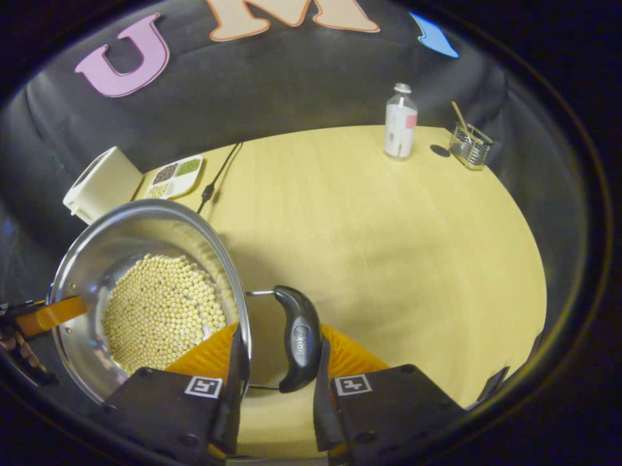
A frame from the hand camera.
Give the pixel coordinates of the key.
No key in view, so I can't say.
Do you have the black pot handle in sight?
yes
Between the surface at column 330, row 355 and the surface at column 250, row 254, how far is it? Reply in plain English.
Somewhere around 24.3cm.
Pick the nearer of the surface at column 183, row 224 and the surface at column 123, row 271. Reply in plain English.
The surface at column 183, row 224 is nearer the lens.
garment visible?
no
